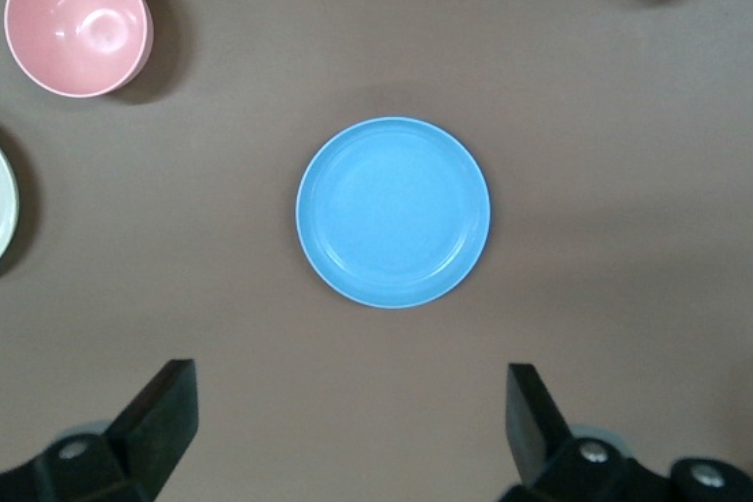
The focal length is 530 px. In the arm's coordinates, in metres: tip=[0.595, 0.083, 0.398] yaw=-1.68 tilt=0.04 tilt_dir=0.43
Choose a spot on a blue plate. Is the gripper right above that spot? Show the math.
Blue plate: pixel (392, 196)
Where the gripper would land: (386, 211)
Gap right in the image ≈ 0.007 m
Gap up in the image ≈ 0.017 m
Image right, in the arm's axes = (cos(yaw), sin(yaw)) = (cos(-1.68), sin(-1.68)) = (-0.109, -0.994)
Image up, in the arm's axes = (-sin(yaw), cos(yaw)) = (0.994, -0.109)
Move = gap right · image right + gap up · image up = 0.007 · (-0.109, -0.994) + 0.017 · (0.994, -0.109) = (0.016, -0.009) m
Target = tip + move = (0.595, 0.083) + (0.016, -0.009) = (0.611, 0.074) m
Distance to move = √(0.016² + (-0.009)²) = 0.018 m
Lined up (within 0.02 m)? 0.018 < 0.02, so yes
